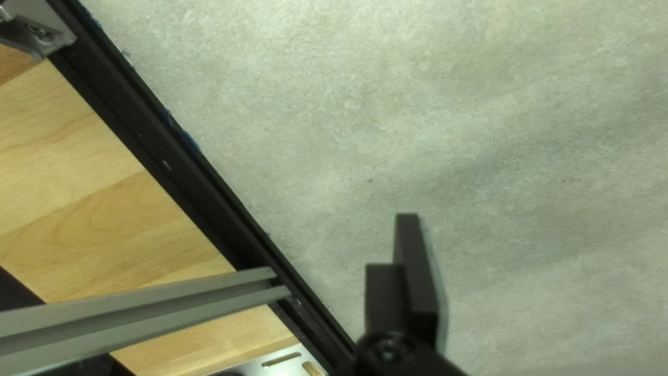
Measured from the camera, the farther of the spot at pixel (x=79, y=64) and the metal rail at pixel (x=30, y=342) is the spot at pixel (x=79, y=64).
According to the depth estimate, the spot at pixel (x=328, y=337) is 0.398 metres from the camera.
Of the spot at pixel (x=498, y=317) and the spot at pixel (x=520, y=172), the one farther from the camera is the spot at pixel (x=498, y=317).
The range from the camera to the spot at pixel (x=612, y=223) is 0.359 metres.
